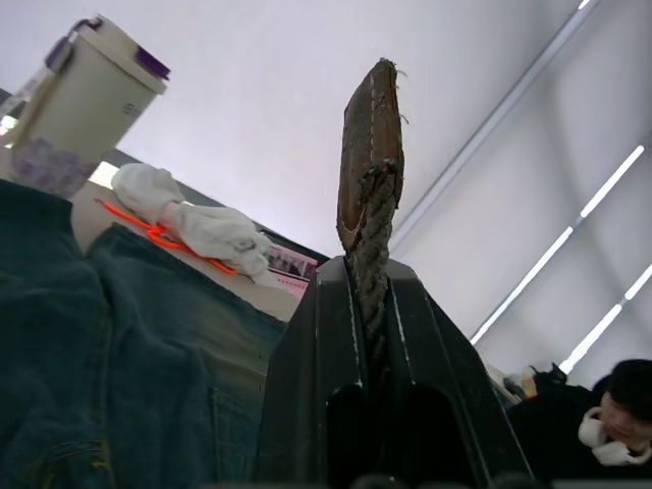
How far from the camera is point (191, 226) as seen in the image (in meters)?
0.564

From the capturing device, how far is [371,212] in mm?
75

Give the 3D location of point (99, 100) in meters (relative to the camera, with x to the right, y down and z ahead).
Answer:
(-0.208, -0.133, 0.363)

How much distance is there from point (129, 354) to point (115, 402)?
43 millimetres

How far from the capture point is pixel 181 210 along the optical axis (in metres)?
0.565

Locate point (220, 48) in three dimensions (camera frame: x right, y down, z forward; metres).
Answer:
(-0.193, -0.359, 0.727)

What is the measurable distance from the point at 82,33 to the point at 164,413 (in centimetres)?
32.8

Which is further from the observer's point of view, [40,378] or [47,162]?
[47,162]

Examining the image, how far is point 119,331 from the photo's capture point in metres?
0.289

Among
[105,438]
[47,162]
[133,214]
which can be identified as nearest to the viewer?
[105,438]

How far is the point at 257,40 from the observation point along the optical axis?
30.27 inches

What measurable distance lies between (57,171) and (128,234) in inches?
3.88

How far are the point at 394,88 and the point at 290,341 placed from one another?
0.057 m

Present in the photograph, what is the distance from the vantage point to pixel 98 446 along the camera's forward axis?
21.1 cm

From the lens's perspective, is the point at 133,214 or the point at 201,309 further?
the point at 133,214

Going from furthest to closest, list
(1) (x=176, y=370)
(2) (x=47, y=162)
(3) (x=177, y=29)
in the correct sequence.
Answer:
(3) (x=177, y=29)
(2) (x=47, y=162)
(1) (x=176, y=370)

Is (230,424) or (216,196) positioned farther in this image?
(216,196)

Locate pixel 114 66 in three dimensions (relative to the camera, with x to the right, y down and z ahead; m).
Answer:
(-0.192, -0.162, 0.359)

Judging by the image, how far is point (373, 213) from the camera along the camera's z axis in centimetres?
7.5

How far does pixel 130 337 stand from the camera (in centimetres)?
29.2

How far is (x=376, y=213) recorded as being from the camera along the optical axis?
0.245 feet

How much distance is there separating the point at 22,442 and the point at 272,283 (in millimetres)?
533

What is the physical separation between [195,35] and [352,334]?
760 millimetres
